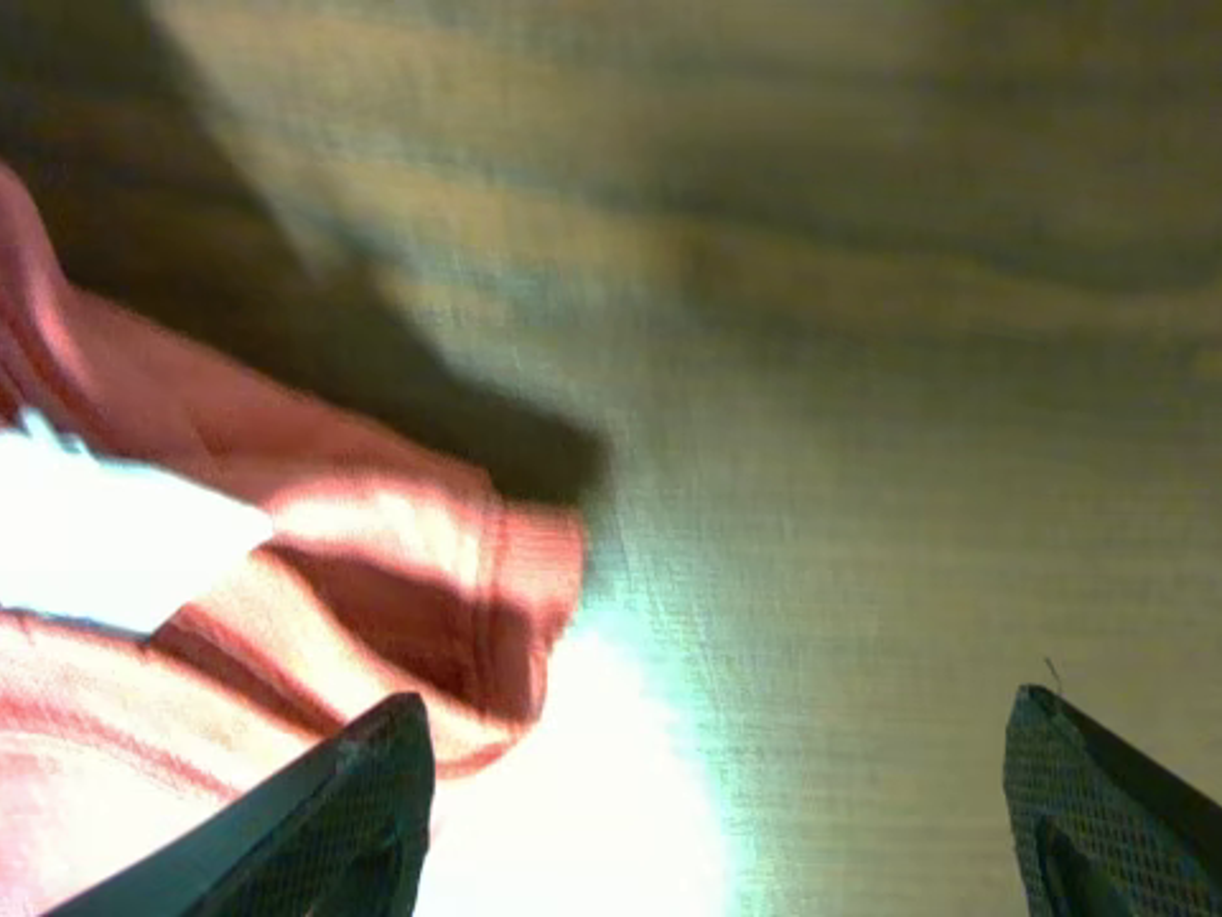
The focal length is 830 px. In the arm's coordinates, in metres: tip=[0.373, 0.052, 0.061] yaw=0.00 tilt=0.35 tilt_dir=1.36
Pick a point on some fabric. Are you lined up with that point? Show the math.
Fabric: pixel (90, 737)
Going straight down, the gripper lands at: (686, 597)
Offset right in the picture ≈ -0.112 m
Offset up in the picture ≈ -0.023 m
Picture right, in the arm's axes = (cos(yaw), sin(yaw)) = (cos(0.00), sin(0.00)) = (1.000, 0.000)
Picture up, in the arm's axes = (-sin(yaw), cos(yaw)) = (0.000, 1.000)
Move = offset right × picture right + offset up × picture up = -0.112 × (1.000, 0.000) + (-0.023) × (0.000, 1.000) = (-0.112, -0.023) m
Goal = tip + move = (0.373, 0.052) + (-0.112, -0.023) = (0.261, 0.029) m
Distance to move = √((-0.112)² + (-0.023)²) = 0.114 m
Lined up (within 0.02 m)? 0.114 ≥ 0.02, so no
